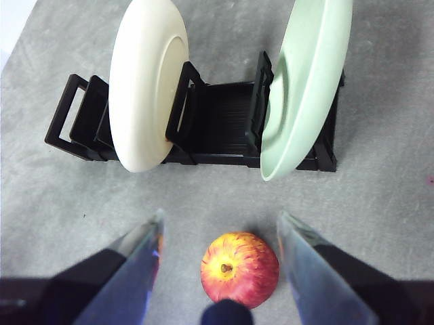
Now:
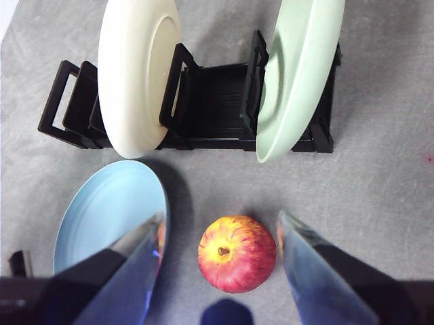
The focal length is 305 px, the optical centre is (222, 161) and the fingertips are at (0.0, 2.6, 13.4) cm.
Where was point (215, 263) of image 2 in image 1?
[218, 280]
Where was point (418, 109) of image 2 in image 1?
[420, 131]
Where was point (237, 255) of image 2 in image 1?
[240, 273]
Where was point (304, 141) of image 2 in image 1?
[308, 159]
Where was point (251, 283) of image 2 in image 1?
[254, 301]
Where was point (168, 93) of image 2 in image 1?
[175, 109]
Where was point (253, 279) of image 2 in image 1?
[256, 297]
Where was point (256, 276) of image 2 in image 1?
[259, 294]
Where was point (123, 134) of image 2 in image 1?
[130, 148]
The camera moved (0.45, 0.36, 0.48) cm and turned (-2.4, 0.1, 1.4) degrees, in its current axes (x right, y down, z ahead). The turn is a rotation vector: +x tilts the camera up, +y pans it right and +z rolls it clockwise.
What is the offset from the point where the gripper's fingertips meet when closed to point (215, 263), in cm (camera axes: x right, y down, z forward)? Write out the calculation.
In image 1: (218, 280)
Lens distortion: small
Without the rotation = (218, 280) rotated by (2.4, -0.1, -1.4) degrees = (220, 266)
Shift in x = 220 - 215 = 5 px, too small to triangulate
Depth: about 27.7 cm
Right of the camera = (x - centre x) * depth / focal length = (215 - 222) * 27.7 / 305 = -0.6 cm
Down from the camera = (y - centre y) * depth / focal length = (263 - 161) * 27.7 / 305 = 9.3 cm
Offset = (right, down, depth) - fingertips = (-0.6, 9.3, 27.7) - (0.0, 2.6, 13.4) = (-0.6, 6.7, 14.3) cm
Would closing now pinch that exact spot? no
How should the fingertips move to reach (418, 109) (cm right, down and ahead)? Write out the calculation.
In image 1: (420, 131)
Lens distortion: small
Without the rotation = (420, 131) rotated by (2.4, -0.1, -1.4) degrees = (419, 113)
Shift in y = 113 - 109 = 4 px, too small to triangulate
Depth: about 29.6 cm
Right of the camera: about 18.8 cm
Down from the camera: about -5.0 cm
Offset = (right, down, depth) - fingertips = (18.8, -5.0, 29.6) - (0.0, 2.6, 13.4) = (18.8, -7.6, 16.2) cm
Would closing now pinch that exact spot? no
